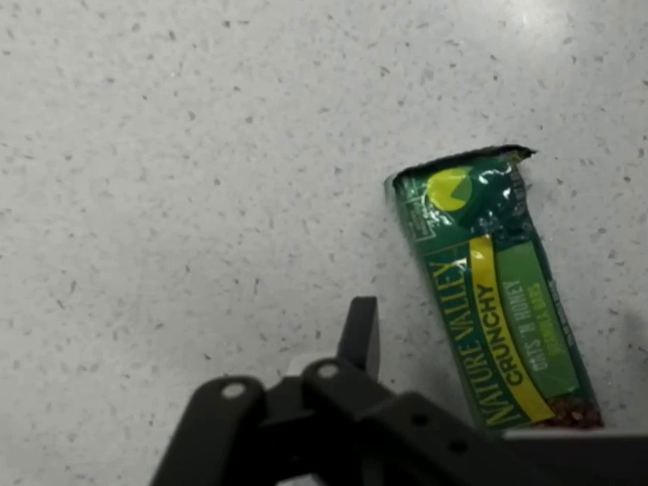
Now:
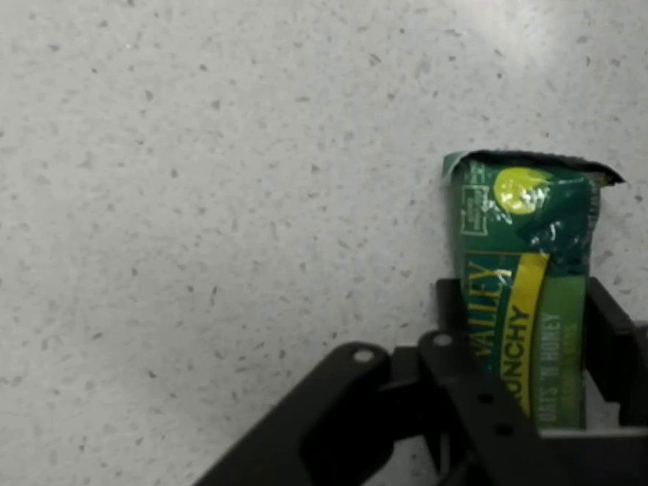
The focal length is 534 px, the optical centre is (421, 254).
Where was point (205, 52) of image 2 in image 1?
[237, 75]
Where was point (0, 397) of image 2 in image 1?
[80, 383]
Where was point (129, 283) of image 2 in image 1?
[184, 279]
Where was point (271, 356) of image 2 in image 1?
[309, 336]
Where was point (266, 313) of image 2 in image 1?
[302, 299]
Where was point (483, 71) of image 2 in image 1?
[480, 75]
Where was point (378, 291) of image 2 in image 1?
[399, 274]
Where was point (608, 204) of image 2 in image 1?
[599, 185]
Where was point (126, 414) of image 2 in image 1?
[187, 393]
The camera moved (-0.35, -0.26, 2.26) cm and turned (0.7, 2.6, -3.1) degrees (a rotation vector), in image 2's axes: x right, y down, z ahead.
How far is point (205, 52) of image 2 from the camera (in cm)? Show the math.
Same point in image 1: (237, 75)
Lens distortion: small
With the camera's turn undone = (237, 75) rotated by (-0.7, -2.6, 3.1) degrees = (220, 69)
Disparity in y = 69 - 52 = 17 px
Pixels from centre = 69 - 254 = -185 px
Depth = (focal length * move down - pixels from centre * move ahead) / disparity = (534 * (-0.26) - (-185) * 2.26) / 17 = (-138.84 - (-418.1)) / 17 = 279.26 / 17 = 16.4 cm
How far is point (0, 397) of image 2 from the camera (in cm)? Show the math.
Same point in image 1: (80, 383)
Lens distortion: small
With the camera's turn undone = (80, 383) rotated by (-0.7, -2.6, 3.1) degrees = (37, 374)
Disparity in x = 37 - 0 = 37 px
Pixels from centre = 37 - 421 = -384 px
Depth = (focal length * move right - pixels from centre * move ahead) / disparity = (534 * (-0.35) - (-384) * 2.26) / 37 = (-186.9 - (-867.84)) / 37 = 680.94 / 37 = 18.4 cm
